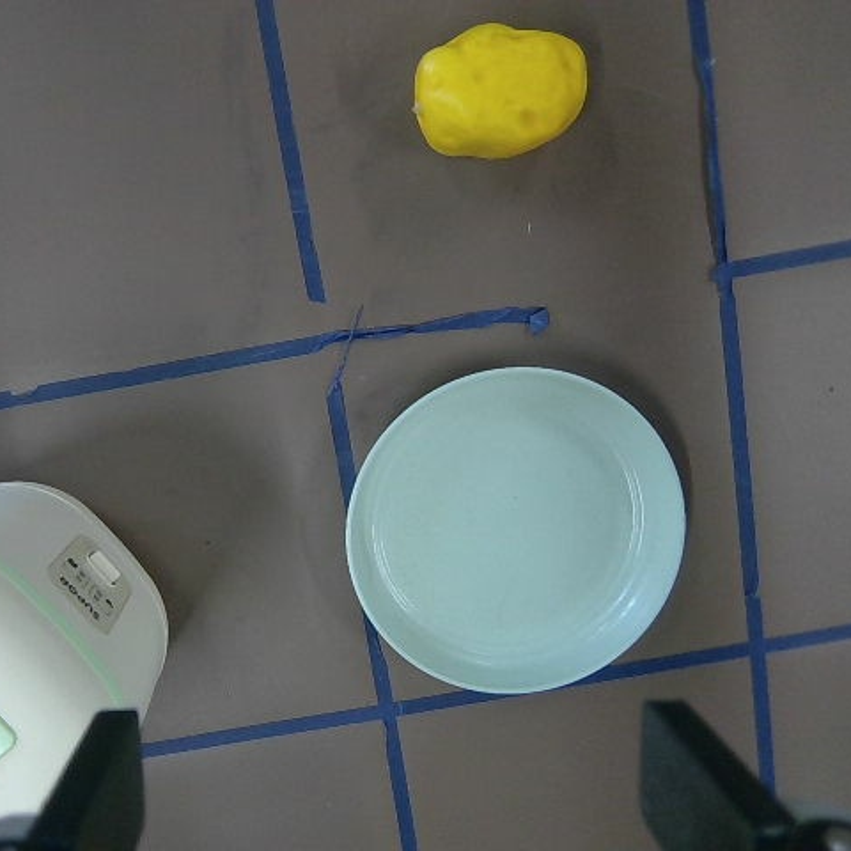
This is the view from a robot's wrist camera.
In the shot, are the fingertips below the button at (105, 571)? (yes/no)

yes

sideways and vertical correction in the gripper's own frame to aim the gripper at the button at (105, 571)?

12.6 centimetres left, 4.7 centimetres down

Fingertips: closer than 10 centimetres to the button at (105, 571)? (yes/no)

no

